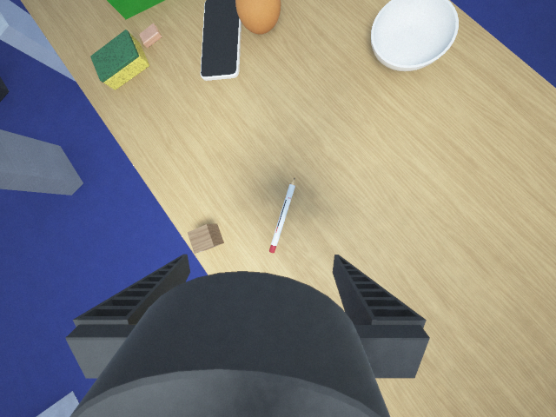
extra camera distance the sponge at (119, 60) compared to the bowl at (413, 33) ... 67 millimeters
camera range to the phone at (221, 40) ... 344 millimeters
est. distance the bowl at (413, 33) to the phone at (221, 40) ... 293 millimeters
